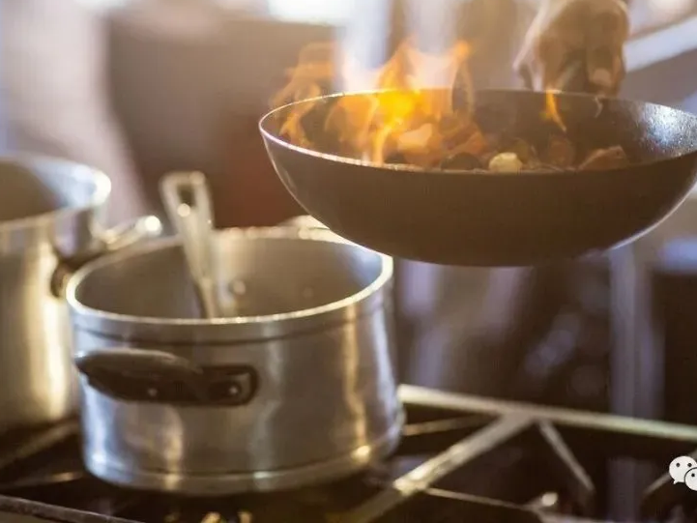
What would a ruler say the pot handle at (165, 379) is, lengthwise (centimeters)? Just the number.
12.5

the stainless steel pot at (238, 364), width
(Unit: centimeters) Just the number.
22.1

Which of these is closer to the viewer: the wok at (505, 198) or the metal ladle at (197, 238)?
wok

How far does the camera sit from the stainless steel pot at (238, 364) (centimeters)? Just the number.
130.9

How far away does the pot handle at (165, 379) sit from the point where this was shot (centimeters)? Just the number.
130.6

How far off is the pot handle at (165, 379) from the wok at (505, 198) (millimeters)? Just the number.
284

